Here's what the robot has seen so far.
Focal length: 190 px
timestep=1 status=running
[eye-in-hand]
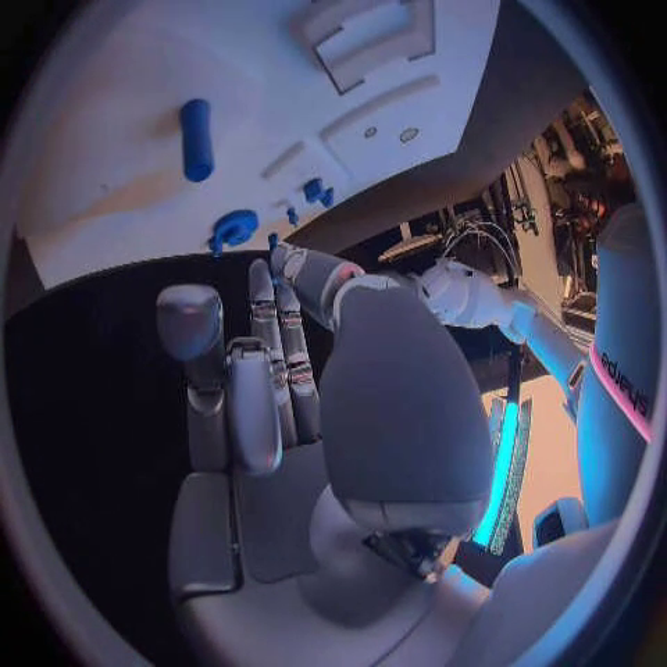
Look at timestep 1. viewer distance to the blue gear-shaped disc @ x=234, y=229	8.0 in
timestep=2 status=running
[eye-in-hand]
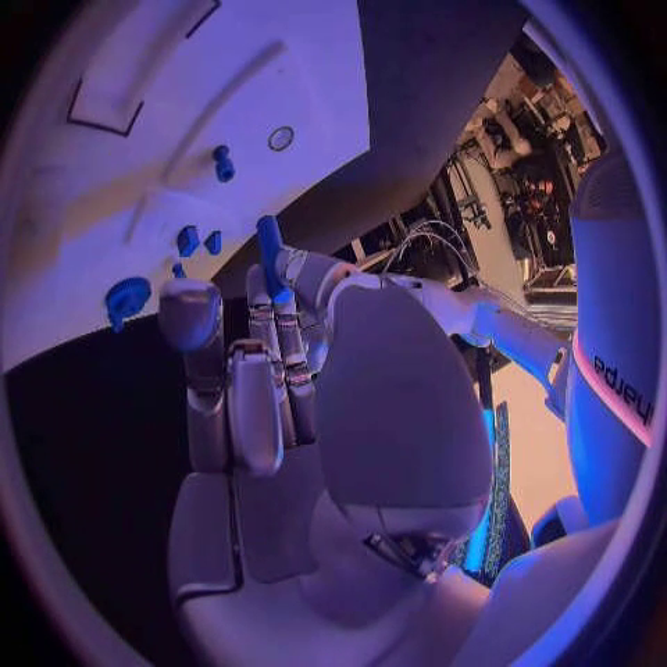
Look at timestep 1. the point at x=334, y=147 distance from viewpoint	5.8 in
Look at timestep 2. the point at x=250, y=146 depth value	4.3 in
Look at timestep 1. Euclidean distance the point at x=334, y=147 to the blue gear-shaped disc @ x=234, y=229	5.6 in
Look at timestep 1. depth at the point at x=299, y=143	5.2 in
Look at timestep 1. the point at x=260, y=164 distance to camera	5.4 in
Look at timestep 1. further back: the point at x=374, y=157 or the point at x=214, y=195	the point at x=374, y=157
